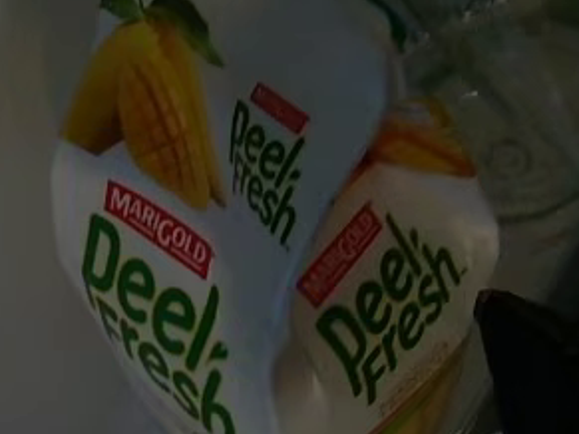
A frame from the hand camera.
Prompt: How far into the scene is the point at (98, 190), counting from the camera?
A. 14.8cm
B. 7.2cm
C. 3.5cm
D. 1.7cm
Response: A

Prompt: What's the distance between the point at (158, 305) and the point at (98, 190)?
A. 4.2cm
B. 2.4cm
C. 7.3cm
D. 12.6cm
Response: B

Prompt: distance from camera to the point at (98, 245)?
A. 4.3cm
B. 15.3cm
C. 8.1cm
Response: B

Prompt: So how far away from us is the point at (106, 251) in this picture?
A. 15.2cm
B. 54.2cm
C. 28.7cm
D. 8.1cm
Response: A

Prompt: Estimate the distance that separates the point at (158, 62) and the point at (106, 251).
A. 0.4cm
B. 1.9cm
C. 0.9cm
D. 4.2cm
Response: D

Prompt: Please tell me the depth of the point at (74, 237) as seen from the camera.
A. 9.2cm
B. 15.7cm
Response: B

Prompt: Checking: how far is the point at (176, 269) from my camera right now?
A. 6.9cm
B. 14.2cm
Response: B

